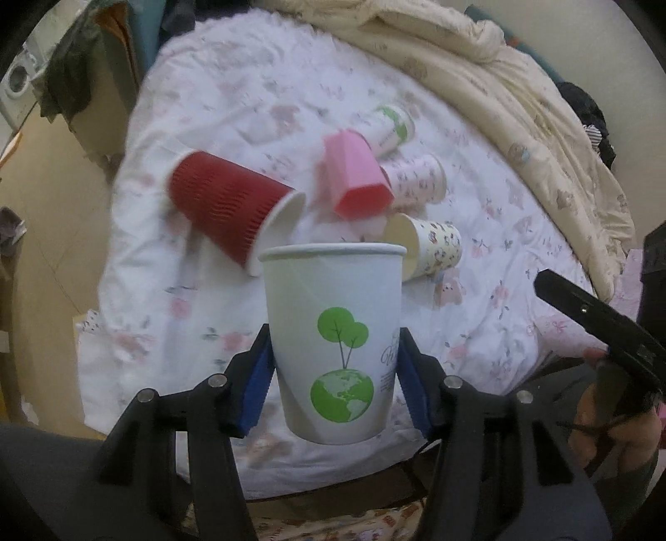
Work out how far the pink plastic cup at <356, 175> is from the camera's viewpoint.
Roughly 24.3 cm.
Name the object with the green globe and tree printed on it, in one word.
Cup
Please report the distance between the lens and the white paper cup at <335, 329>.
Somewhere near 8.6 cm.
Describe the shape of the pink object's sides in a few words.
Flat, angular facets
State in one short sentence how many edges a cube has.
A cube has twelve edges.
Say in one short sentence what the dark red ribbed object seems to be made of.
It seems to be made of paper or cardboard.
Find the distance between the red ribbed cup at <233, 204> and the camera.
Close to 18.3 cm.
